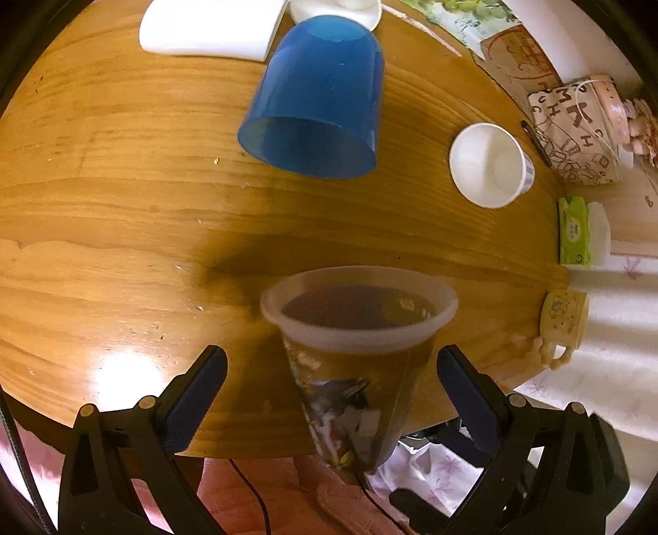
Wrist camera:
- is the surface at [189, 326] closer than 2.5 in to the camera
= No.
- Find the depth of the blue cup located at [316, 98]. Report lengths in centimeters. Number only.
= 9.1
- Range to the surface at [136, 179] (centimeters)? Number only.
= 11.1
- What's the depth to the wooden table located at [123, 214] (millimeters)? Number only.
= 110
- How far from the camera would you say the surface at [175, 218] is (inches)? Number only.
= 4.9
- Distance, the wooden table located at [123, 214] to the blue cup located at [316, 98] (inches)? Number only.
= 5.0
